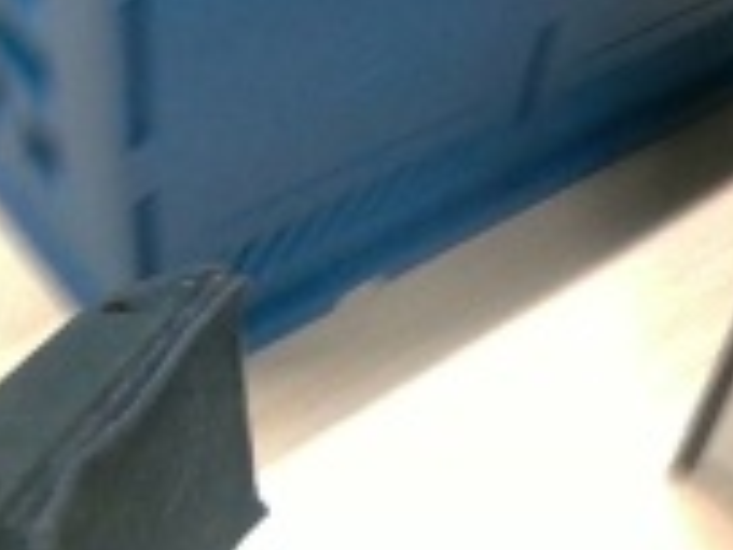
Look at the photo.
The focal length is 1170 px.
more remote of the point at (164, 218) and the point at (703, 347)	The point at (703, 347).
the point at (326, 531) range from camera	19.6 centimetres.
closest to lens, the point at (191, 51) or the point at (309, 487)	The point at (191, 51).
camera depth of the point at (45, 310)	21.9 centimetres.
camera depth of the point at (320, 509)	19.9 centimetres.
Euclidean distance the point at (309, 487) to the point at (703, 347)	8.4 centimetres.
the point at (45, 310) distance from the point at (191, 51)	7.6 centimetres.
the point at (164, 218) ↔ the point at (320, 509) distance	5.5 centimetres.
